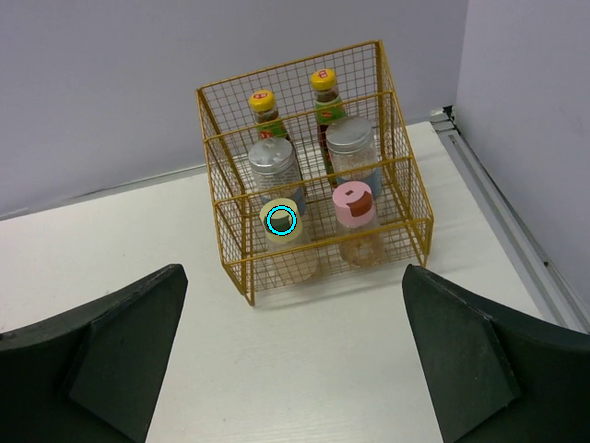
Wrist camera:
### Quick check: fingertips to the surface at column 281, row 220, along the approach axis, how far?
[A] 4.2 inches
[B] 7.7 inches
B

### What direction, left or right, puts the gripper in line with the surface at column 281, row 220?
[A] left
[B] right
A

